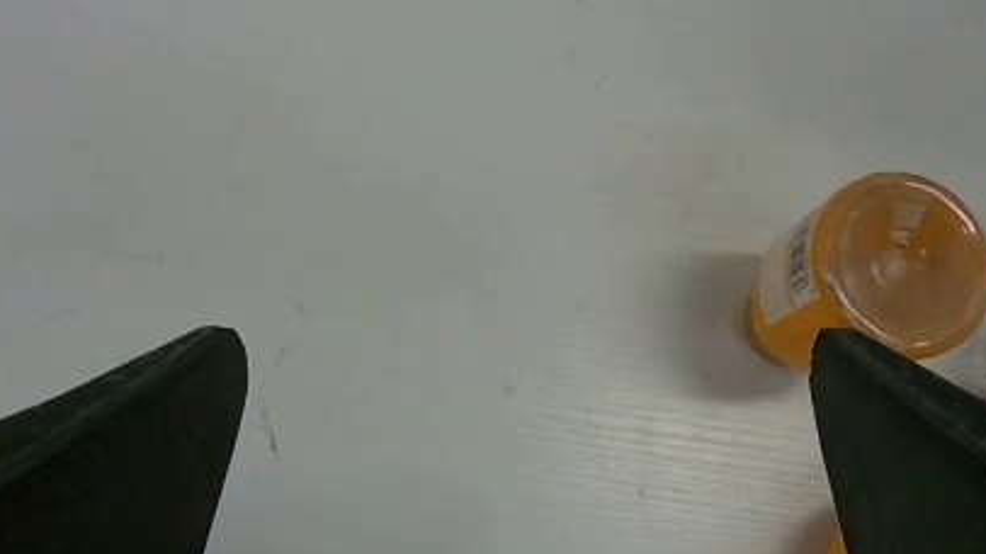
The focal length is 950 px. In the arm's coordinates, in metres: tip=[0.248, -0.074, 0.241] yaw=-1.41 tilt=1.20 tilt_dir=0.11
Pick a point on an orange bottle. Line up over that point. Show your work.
Orange bottle: at (892, 261)
Where the gripper would land: (470, 469)
Gap right in the picture ≈ 0.130 m
Gap up in the picture ≈ 0.057 m
Picture right, in the arm's axes = (cos(yaw), sin(yaw)) = (cos(-1.41), sin(-1.41)) = (0.160, -0.987)
Picture up, in the arm's axes = (-sin(yaw), cos(yaw)) = (0.987, 0.160)
Move = gap right · picture right + gap up · picture up = 0.130 · (0.160, -0.987) + 0.057 · (0.987, 0.160) = (0.077, -0.119) m
Goal = tip + move = (0.248, -0.074) + (0.077, -0.119) = (0.325, -0.193) m
Distance to move = √(0.077² + (-0.119)²) = 0.142 m
Lined up before the move (within 0.02 m)? 0.142 ≥ 0.02, so no
